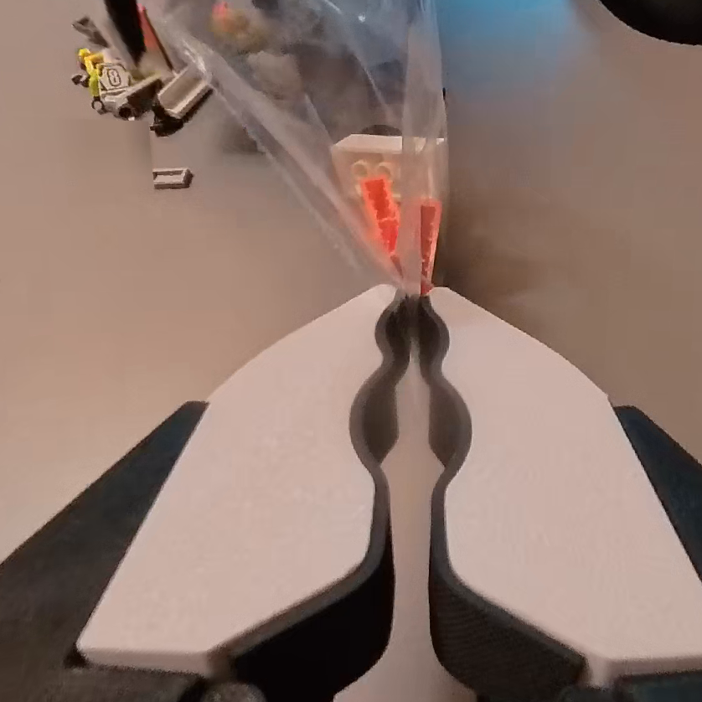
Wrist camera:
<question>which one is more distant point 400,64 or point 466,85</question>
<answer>point 466,85</answer>
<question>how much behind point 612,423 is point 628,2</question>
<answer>7.0 inches</answer>
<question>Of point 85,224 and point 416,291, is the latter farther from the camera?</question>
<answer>nope</answer>
